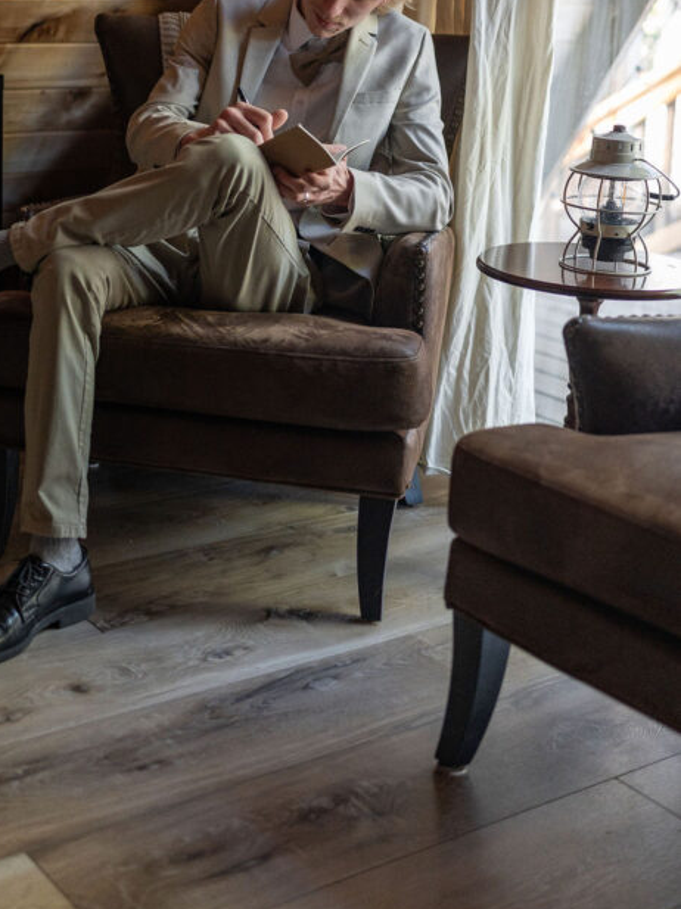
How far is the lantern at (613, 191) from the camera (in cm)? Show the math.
Opposite edges: (620, 125), (621, 276)
Actual size: about 24.6 cm
Size in the image = sqrt((621 - 620)^2 + (276 - 125)^2) = 151 px
Focal length: about 1430 px
Depth = focal length * actual size / size in the image = 1430 * 24.6 / 151 = 233.0 cm
